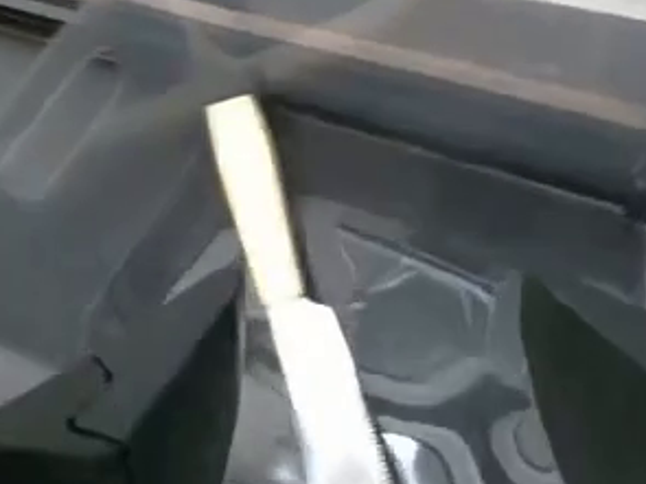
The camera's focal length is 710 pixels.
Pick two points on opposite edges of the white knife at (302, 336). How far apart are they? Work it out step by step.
Physical size ≈ 1.8 cm
Edge pixels: (274, 345), (340, 326)
Apparent size = √((340 - 274)² + (345 - 326)²) = 69 px
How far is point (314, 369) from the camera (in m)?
0.182
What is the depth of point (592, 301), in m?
0.091
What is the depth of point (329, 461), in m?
0.160
